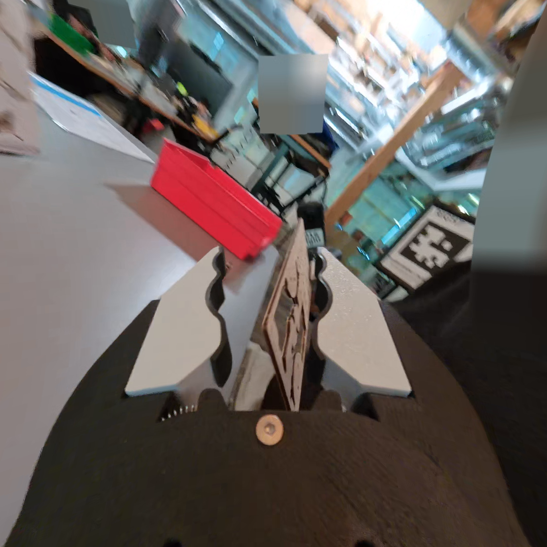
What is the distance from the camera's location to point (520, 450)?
0.587 feet

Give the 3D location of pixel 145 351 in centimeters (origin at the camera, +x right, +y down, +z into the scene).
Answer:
(-4.0, 2.4, 7.2)

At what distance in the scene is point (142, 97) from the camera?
2269 millimetres

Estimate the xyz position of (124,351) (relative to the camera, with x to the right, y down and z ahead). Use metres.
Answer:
(-0.046, 0.024, 0.071)

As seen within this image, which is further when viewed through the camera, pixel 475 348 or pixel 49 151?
pixel 49 151

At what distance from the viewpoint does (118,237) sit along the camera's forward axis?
0.301 m

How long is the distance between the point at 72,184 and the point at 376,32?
4.559 metres

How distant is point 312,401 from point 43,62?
2.964 metres

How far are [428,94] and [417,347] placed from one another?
344.0 centimetres

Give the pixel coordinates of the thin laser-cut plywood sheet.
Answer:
(291, 319)

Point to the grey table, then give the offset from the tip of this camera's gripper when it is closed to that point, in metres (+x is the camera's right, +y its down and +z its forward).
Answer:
(74, 266), offset (-0.195, 0.008, 0.072)

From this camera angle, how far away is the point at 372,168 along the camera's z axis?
2.696m

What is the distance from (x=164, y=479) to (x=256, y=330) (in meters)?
0.329

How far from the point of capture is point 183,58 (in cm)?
483.7

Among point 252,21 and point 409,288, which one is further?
point 252,21

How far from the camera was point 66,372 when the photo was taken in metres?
0.156

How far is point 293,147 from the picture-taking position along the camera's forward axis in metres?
1.727

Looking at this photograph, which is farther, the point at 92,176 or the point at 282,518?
the point at 92,176

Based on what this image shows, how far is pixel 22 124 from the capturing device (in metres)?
0.291
